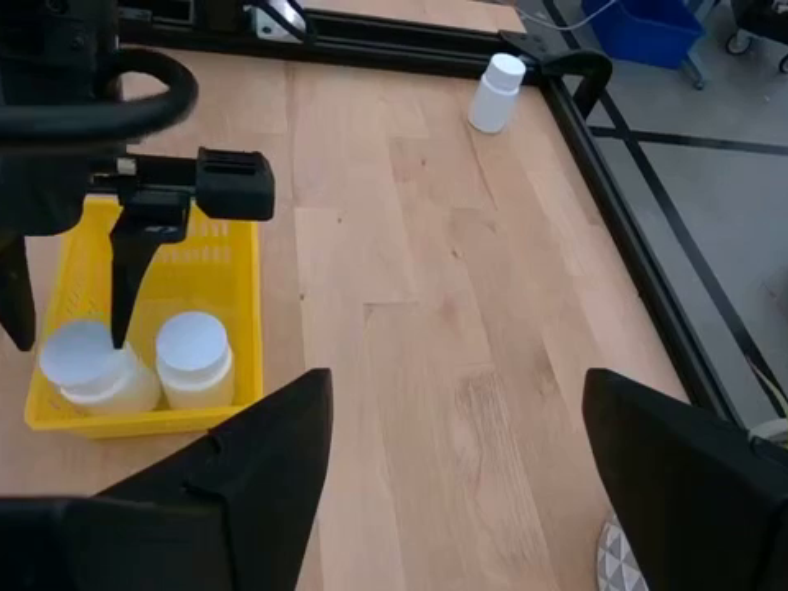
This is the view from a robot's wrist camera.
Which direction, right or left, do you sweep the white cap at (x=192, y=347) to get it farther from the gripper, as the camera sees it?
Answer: left
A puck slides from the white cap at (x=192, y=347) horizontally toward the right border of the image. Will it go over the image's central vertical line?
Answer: yes
